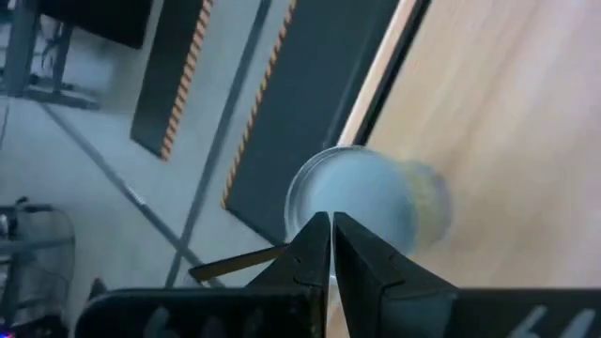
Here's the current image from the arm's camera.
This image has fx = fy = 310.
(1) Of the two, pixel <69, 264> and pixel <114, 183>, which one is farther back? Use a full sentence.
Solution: Depth comparison of pixel <69, 264> and pixel <114, 183>: the farther is pixel <69, 264>.
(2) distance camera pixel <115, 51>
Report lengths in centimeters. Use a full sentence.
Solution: From the viewpoint of this photo, pixel <115, 51> is 207 cm away.
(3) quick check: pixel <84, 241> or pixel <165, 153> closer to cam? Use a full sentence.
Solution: Weighing pixel <84, 241> against pixel <165, 153> for camera distance, the nearer is pixel <165, 153>.
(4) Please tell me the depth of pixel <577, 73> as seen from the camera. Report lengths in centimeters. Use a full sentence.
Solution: In this image, the depth of pixel <577, 73> is roughly 17 cm.
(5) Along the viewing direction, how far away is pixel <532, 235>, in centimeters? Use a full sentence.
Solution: The photo places pixel <532, 235> at a depth of 18 cm.
